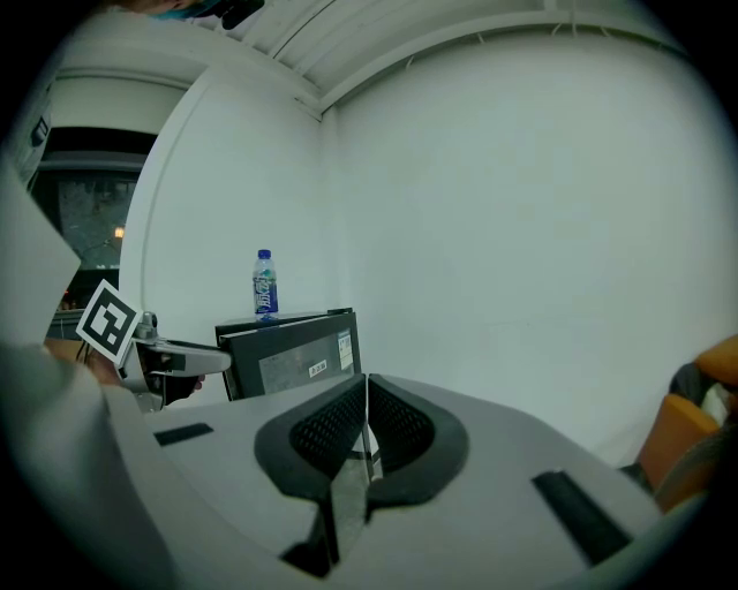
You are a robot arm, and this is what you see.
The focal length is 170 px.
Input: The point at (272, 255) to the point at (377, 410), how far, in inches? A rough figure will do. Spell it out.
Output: thirty-five inches
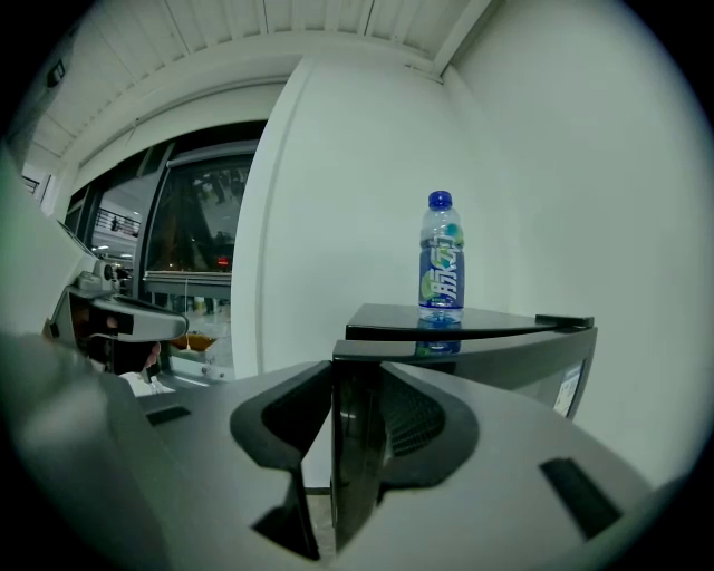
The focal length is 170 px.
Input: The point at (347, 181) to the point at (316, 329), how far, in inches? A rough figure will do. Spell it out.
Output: twenty-one inches
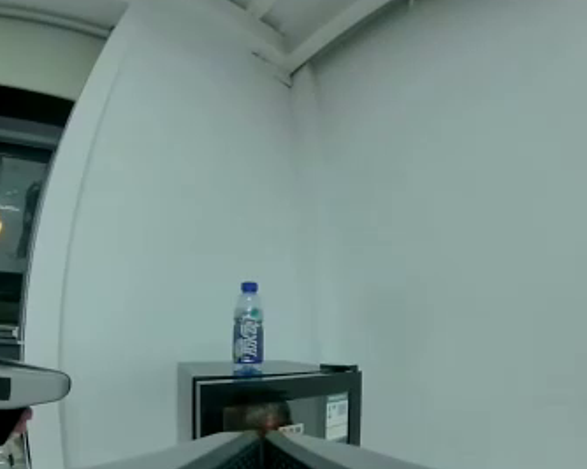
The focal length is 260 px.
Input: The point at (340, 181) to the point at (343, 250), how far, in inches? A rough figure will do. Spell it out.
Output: thirteen inches
